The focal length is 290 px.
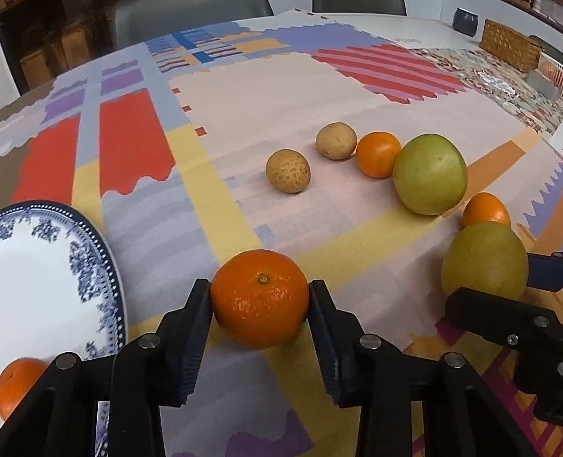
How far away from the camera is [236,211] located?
171 millimetres

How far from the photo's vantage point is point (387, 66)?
333 mm

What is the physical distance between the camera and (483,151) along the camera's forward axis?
8.75 inches

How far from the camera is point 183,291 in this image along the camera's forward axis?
0.138 metres

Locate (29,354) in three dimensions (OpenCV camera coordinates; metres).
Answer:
(-0.133, 0.072, 0.101)

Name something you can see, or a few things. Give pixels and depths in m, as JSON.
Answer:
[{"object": "blue-and-white plate", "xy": [12, 271], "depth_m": 0.129}, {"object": "orange", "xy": [260, 304], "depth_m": 0.101}]

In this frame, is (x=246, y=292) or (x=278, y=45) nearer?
(x=246, y=292)

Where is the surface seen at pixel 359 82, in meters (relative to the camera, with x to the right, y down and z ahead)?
(0.091, -0.164, 0.291)

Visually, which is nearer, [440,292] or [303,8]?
[440,292]

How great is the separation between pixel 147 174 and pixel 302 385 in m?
0.170

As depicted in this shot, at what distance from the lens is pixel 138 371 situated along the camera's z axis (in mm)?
61

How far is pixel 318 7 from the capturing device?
2.279 ft

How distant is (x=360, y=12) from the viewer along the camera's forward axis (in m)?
0.719

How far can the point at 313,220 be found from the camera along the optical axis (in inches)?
6.62

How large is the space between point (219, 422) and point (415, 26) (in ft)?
2.861

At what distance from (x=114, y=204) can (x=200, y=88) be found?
0.172 meters

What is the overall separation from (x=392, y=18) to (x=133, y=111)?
755mm

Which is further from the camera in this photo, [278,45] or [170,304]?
[278,45]
